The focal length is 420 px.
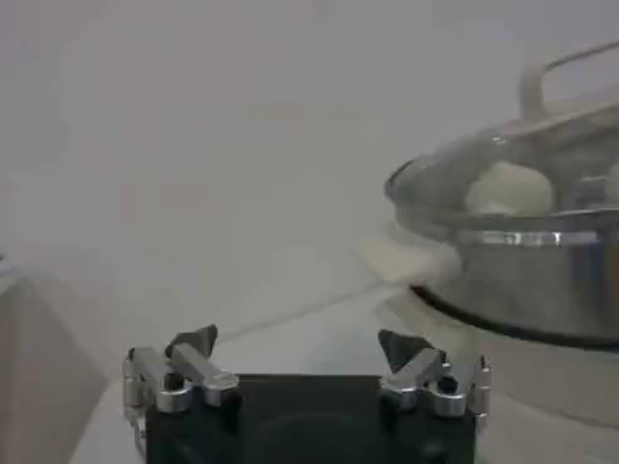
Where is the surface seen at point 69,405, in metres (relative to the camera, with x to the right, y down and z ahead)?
(-0.391, 0.283, 0.647)

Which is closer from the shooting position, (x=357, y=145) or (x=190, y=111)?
(x=190, y=111)

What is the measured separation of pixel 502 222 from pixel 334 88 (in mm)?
395

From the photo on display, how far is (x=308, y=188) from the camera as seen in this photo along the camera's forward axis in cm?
59.9

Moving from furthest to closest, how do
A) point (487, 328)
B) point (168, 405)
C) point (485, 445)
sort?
point (485, 445)
point (487, 328)
point (168, 405)

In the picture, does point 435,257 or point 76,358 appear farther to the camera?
point 76,358

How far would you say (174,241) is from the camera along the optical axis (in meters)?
0.594

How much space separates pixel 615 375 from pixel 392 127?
429 millimetres

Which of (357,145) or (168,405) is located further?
(357,145)

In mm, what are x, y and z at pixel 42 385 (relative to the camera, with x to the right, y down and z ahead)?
(-427, 245, 629)

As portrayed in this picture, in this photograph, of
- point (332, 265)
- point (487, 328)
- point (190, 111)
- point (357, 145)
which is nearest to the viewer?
point (487, 328)

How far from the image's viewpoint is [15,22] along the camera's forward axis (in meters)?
0.484

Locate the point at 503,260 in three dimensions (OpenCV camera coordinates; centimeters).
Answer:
(10.4, 1.5, 23.1)

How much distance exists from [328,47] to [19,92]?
405 mm

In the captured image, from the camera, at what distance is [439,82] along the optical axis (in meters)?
0.580

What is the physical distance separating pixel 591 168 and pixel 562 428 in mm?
261

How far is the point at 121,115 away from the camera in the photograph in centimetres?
53.4

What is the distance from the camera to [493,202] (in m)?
0.375

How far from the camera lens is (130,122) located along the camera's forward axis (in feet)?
1.766

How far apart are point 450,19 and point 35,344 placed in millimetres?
758

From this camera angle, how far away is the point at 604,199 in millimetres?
386

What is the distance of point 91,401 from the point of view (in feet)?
2.136

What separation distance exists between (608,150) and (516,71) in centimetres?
23.7
